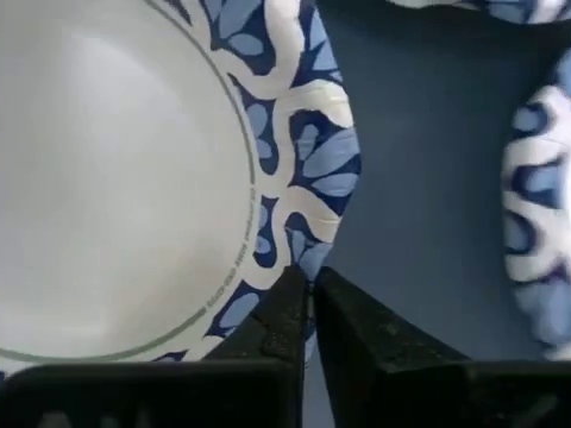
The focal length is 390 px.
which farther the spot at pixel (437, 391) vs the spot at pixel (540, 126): The spot at pixel (540, 126)
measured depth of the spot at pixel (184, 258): 13 centimeters
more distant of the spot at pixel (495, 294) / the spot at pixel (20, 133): The spot at pixel (495, 294)
